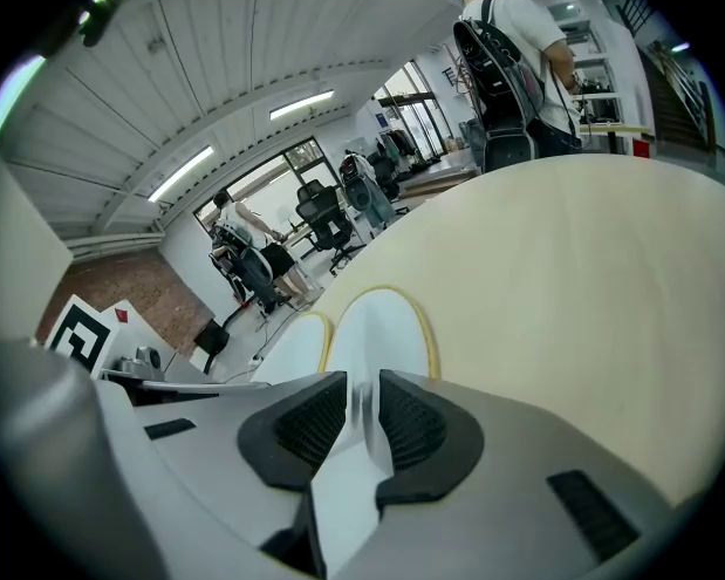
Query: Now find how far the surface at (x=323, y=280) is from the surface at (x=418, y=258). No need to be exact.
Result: Around 2.4 m
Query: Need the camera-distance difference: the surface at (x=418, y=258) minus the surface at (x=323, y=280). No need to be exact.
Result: Around -2.3 m
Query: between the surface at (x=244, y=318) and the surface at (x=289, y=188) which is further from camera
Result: The surface at (x=289, y=188)
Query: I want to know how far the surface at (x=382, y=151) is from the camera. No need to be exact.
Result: Around 4.3 m
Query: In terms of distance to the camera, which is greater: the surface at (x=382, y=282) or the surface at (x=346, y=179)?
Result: The surface at (x=346, y=179)
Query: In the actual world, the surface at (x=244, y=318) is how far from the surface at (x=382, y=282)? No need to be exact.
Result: Around 4.0 m
